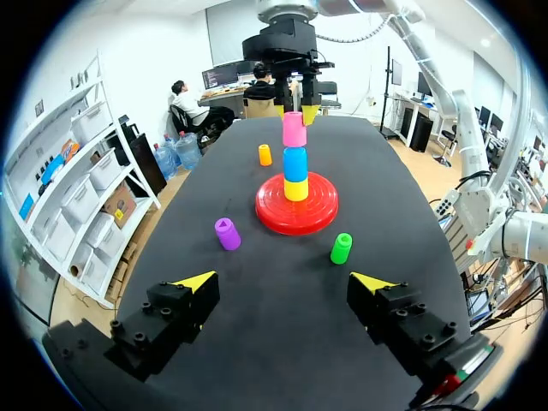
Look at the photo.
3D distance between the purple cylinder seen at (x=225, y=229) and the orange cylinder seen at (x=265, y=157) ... 26.8 centimetres
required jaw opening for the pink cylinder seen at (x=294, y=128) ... 3.7 centimetres
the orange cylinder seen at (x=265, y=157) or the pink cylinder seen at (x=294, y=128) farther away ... The orange cylinder
